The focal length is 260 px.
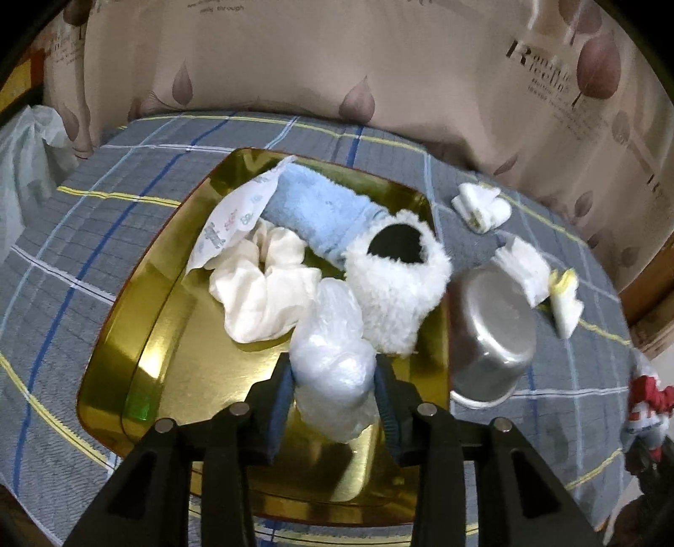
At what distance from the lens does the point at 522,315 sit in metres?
0.163

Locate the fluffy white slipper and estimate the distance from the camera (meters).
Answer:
(395, 290), 0.137 meters

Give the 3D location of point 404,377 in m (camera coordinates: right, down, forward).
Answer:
(0.047, 0.056, 0.156)

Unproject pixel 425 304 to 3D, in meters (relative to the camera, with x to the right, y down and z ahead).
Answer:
(0.053, 0.008, 0.139)

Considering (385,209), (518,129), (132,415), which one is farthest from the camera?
(518,129)

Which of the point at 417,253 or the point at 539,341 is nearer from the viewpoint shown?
the point at 417,253

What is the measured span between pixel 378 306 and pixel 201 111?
0.443 m

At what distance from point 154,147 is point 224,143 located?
0.357 feet

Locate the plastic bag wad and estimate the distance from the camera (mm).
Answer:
(332, 358), 105 mm

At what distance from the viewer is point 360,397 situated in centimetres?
10.5

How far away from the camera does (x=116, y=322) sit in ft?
0.327

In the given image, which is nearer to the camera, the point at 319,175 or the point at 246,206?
the point at 246,206

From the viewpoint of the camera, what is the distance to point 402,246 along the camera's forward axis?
144mm

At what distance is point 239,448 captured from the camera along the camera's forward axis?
6.1cm

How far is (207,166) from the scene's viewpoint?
0.789ft

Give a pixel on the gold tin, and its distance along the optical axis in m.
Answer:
(139, 335), 0.125 m

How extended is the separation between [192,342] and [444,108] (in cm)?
42.5

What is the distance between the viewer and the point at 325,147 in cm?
30.2

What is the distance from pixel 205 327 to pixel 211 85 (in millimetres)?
381

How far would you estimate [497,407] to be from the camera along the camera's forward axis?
161mm
